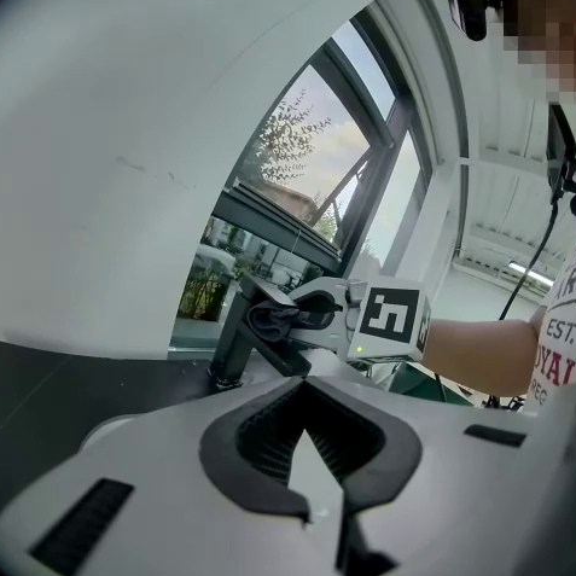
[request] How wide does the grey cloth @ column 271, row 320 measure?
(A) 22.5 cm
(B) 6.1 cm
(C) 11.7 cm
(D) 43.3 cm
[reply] (B) 6.1 cm
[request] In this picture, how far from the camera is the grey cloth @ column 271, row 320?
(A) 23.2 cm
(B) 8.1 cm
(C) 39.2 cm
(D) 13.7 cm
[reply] (A) 23.2 cm
